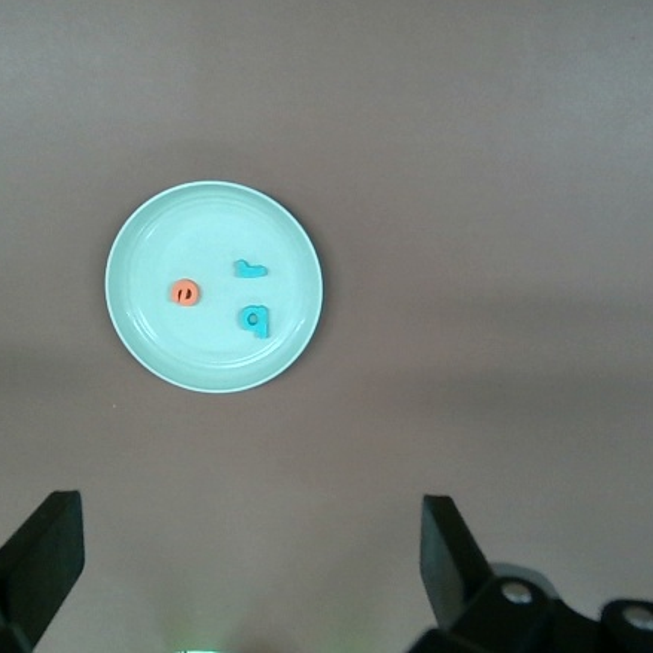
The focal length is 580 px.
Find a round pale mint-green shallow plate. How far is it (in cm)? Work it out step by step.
Location: (200, 228)
Edge pixels: (106, 287), (322, 287)
Size in the image = 322 - 106 = 216 px
Real size ≈ 19.8 cm
Depth = focal length · real size / size in the image = 580 · 19.8 / 216 = 53.2 cm
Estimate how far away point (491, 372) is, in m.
0.569
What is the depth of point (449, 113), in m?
0.511
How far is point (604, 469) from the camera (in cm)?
59.2
